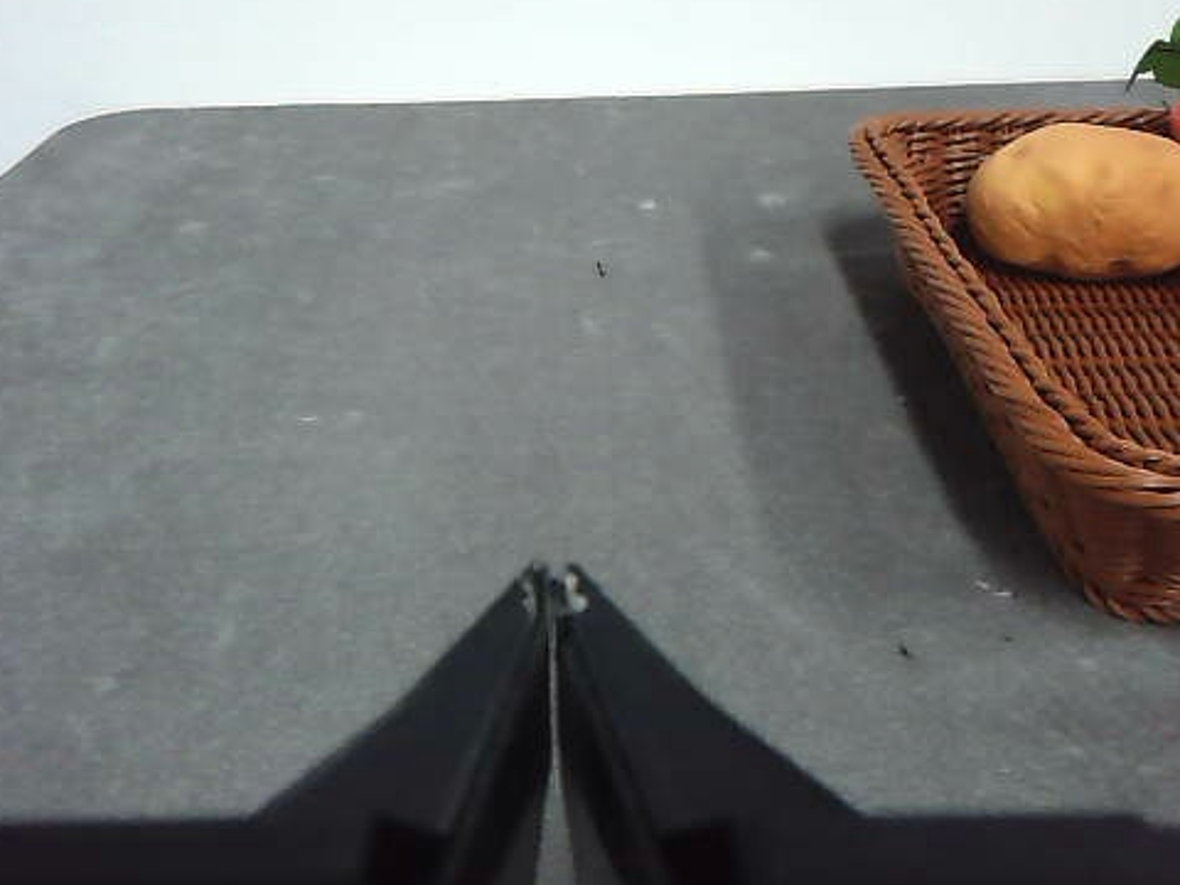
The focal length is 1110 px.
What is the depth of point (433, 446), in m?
0.39
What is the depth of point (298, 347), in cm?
44.9
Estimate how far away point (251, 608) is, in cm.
31.8
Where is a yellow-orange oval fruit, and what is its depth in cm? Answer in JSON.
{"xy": [1070, 202], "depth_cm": 43.2}
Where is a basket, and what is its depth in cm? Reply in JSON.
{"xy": [1149, 406], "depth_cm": 37.8}
